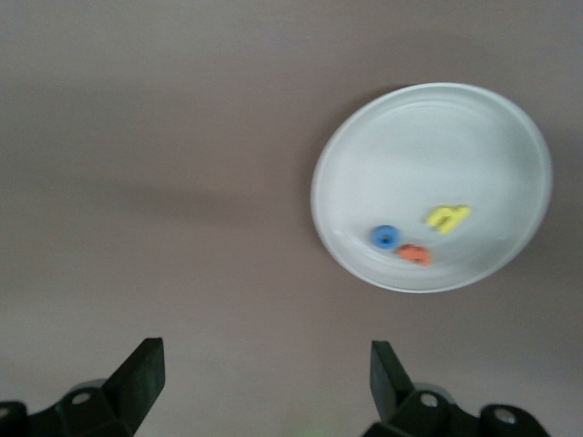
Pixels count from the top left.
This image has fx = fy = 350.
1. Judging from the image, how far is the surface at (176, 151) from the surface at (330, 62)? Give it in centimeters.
around 17.3 cm
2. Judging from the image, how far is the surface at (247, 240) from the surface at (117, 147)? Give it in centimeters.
around 16.5 cm
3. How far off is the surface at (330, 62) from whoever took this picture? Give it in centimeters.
around 29.8 cm
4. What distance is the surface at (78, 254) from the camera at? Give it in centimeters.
around 43.3 cm
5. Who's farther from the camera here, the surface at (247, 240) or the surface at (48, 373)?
the surface at (48, 373)
